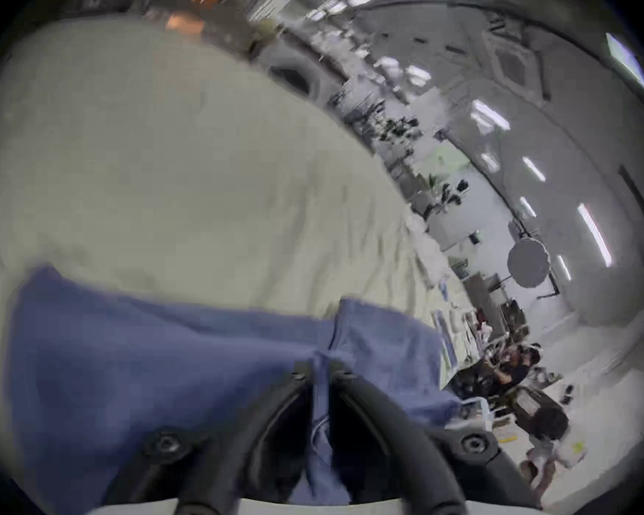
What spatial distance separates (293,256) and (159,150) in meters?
0.168

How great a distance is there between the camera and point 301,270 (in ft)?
0.672

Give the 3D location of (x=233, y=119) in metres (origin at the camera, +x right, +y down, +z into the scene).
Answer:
(-0.127, -0.202, 0.244)

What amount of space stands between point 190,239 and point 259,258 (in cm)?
6.0

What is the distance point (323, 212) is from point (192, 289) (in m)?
0.217

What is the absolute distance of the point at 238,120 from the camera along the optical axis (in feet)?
0.831

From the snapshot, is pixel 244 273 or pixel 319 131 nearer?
pixel 244 273

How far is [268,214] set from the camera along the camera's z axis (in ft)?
0.680

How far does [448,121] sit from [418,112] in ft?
4.130

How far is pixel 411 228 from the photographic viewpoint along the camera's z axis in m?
0.689

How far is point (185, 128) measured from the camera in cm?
16.8

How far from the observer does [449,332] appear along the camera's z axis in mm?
477

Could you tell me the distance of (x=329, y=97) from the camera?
122.6cm

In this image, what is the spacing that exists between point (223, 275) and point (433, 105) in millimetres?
7657

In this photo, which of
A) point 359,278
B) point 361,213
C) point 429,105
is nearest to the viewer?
point 359,278

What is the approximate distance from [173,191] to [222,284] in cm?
8.7

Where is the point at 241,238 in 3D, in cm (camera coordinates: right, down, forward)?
(-6.8, -1.6, 16.9)

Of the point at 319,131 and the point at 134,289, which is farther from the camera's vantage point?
the point at 319,131

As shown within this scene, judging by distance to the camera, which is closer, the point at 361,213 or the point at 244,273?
the point at 244,273

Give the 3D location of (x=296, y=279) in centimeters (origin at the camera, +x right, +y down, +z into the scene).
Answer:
(-2.4, 2.0, 19.4)

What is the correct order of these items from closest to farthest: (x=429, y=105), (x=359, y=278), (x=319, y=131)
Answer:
(x=359, y=278)
(x=319, y=131)
(x=429, y=105)

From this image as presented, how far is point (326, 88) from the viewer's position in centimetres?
115.9

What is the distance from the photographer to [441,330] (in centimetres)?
43.3
